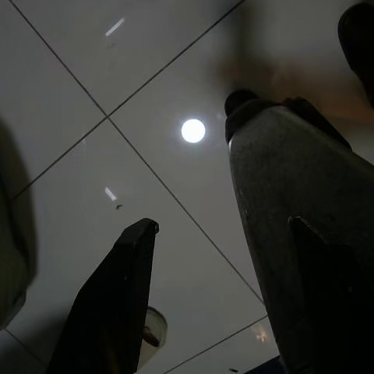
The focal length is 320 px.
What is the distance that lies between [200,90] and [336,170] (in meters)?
0.500

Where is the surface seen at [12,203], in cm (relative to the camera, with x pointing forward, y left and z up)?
(69.1, 38.4, -3.7)

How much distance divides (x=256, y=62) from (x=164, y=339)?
27.54 inches

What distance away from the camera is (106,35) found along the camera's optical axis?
581 mm

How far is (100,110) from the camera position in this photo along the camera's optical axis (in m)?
0.625

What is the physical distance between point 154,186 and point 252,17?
0.377 m

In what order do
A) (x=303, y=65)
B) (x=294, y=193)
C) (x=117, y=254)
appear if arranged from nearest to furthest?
(x=117, y=254)
(x=294, y=193)
(x=303, y=65)

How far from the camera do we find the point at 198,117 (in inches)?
24.15

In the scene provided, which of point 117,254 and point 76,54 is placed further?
point 76,54

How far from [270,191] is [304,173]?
1.9 cm

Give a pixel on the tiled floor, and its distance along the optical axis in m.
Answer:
(144, 93), 0.608 m

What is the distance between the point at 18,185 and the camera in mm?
679

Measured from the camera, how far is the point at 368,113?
0.577m

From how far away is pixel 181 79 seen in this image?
1.947 ft

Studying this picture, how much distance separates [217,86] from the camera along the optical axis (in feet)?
1.936

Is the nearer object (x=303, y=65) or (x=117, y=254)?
(x=117, y=254)

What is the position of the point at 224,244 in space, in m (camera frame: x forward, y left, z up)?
(0.696, -0.086, -0.129)

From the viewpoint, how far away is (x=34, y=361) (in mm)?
856
